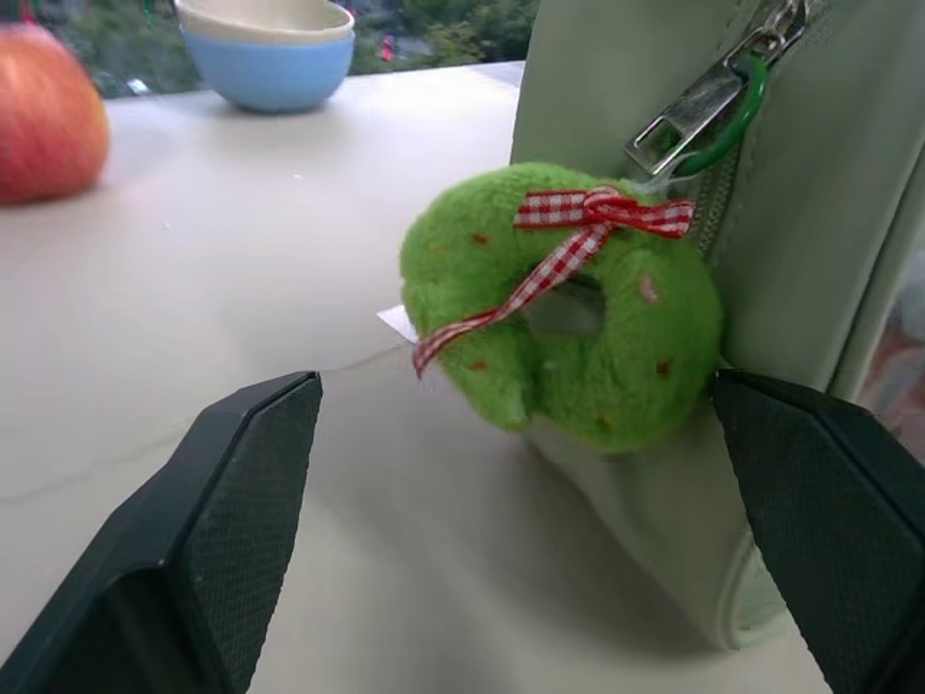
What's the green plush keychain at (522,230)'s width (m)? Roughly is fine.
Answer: 0.07m
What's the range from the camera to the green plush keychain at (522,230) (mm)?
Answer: 107mm
